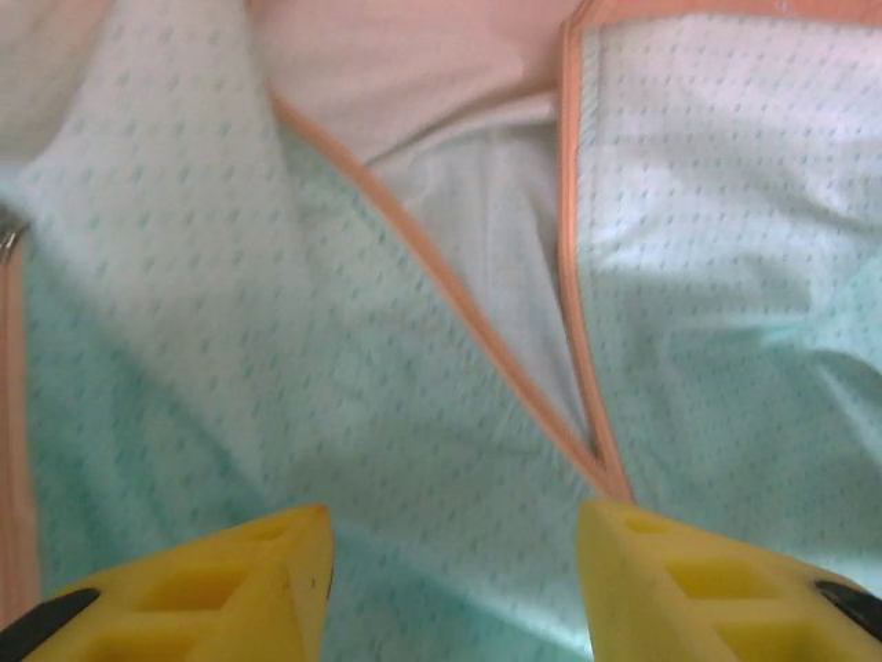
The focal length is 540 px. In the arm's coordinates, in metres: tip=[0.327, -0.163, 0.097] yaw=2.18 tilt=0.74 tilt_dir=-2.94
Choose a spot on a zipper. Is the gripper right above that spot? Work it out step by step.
Zipper: pixel (25, 585)
Where the gripper would land: (379, 500)
Error right in the picture ≈ -0.081 m
Error up in the picture ≈ -0.014 m
Picture right, in the arm's axes = (cos(yaw), sin(yaw)) = (cos(2.18), sin(2.18)) = (-0.572, 0.820)
Picture up, in the arm's axes = (-sin(yaw), cos(yaw)) = (-0.820, -0.572)
Move = error right × picture right + error up × picture up = -0.081 × (-0.572, 0.820) + (-0.014) × (-0.820, -0.572) = (0.058, -0.058) m
Target = tip + move = (0.327, -0.163) + (0.058, -0.058) = (0.385, -0.221) m
Length of the move = √(0.058² + (-0.058)²) = 0.082 m
Lined up (within 0.02 m)? 0.082 ≥ 0.02, so no
